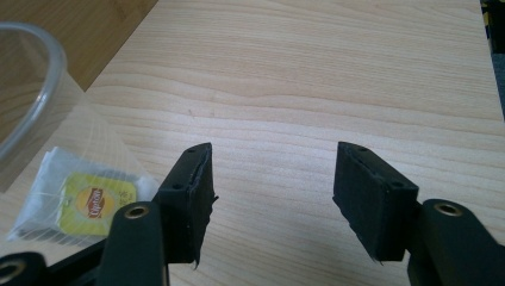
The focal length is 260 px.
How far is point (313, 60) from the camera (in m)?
0.188
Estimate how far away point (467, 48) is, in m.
0.175
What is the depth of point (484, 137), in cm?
14.0
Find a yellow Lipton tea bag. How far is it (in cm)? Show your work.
Position in the image: (97, 194)
Edge pixels: (92, 234), (102, 176)
Span in pixels = sqrt((102 - 92)^2 + (234 - 176)^2) = 59 px
Real span: about 2.7 cm
Depth = focal length * real span / span in pixels = 260 * 2.7 / 59 = 11.9 cm
